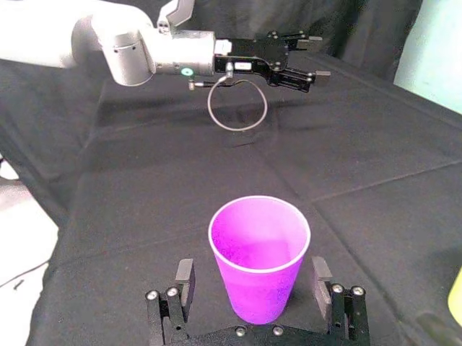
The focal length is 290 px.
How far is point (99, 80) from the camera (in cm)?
86.2
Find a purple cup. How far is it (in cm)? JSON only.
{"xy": [258, 233], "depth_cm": 22.1}
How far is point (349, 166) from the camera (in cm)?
36.6
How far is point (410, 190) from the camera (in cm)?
32.4
